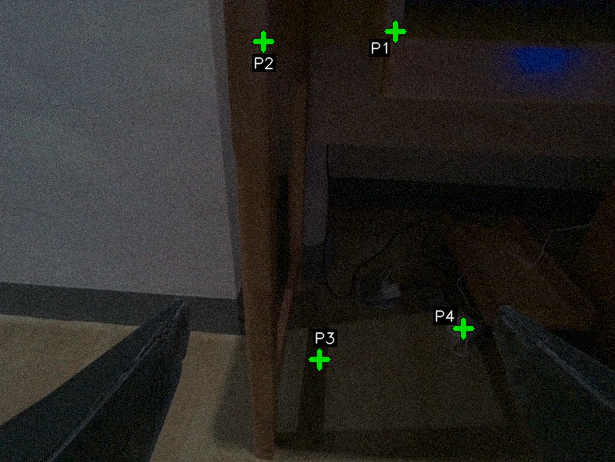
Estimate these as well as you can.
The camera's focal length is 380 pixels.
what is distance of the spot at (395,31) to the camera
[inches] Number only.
12.5
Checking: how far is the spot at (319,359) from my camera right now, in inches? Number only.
35.0
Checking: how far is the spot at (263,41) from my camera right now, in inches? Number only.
12.5
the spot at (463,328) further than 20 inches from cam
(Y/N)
Y.
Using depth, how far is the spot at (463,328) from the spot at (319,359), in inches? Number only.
14.8
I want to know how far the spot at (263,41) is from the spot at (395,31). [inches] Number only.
4.3
